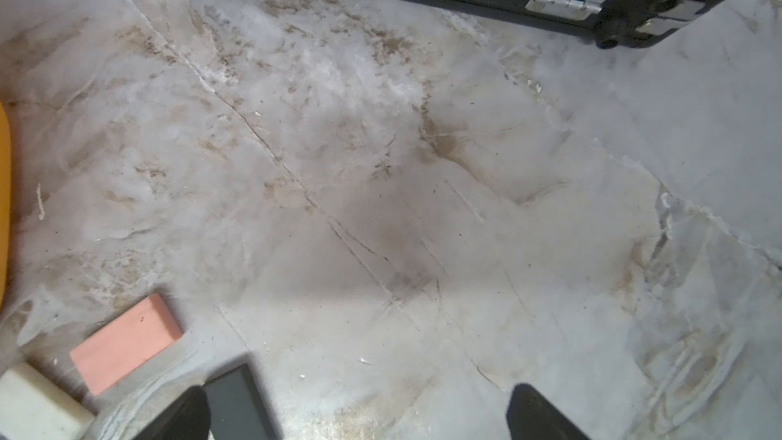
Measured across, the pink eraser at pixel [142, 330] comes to 2.4 centimetres.
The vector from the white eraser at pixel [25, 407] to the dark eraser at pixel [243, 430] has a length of 10.2 centimetres.
